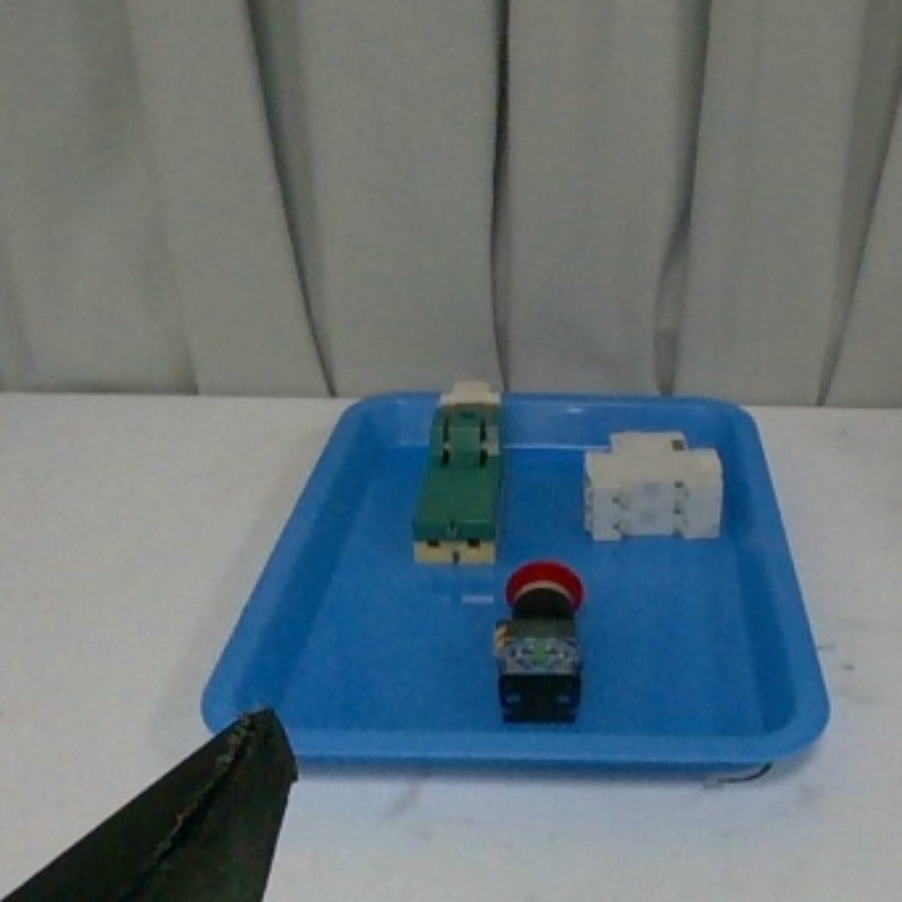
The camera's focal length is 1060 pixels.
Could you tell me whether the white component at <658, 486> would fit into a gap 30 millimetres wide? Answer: no
